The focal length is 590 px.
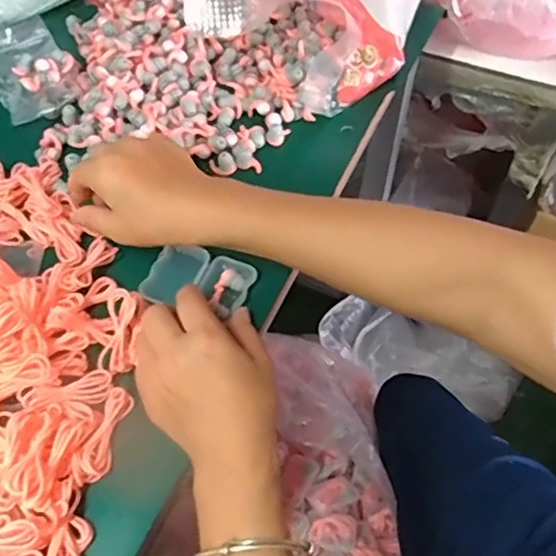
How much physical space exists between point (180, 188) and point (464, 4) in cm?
46.2

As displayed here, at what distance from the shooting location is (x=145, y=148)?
0.418m

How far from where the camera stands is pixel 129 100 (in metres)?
0.534

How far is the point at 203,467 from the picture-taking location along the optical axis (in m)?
0.349

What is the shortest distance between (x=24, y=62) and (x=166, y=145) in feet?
0.724

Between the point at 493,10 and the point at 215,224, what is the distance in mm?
465

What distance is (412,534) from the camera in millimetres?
576

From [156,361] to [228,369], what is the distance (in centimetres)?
4.7

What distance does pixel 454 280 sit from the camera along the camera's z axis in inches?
13.93

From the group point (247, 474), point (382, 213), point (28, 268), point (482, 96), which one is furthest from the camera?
point (482, 96)

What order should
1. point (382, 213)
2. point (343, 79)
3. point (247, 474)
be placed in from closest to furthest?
point (247, 474) → point (382, 213) → point (343, 79)

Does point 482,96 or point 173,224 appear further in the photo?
point 482,96

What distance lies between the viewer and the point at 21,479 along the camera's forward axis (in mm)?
343

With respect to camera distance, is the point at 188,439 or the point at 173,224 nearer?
the point at 188,439

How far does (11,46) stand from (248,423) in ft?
1.539

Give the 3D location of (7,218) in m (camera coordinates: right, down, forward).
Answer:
(-0.216, -0.048, 0.474)

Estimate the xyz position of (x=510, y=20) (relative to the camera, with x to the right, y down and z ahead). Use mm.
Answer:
(259, -287, 656)

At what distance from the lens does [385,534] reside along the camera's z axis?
0.664 m

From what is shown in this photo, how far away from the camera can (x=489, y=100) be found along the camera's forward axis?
735 millimetres

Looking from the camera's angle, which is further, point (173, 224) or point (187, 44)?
point (187, 44)

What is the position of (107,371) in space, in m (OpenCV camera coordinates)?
(-0.116, 0.064, 0.404)

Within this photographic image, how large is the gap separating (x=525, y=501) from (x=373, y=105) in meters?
0.400

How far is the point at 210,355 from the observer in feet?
1.185
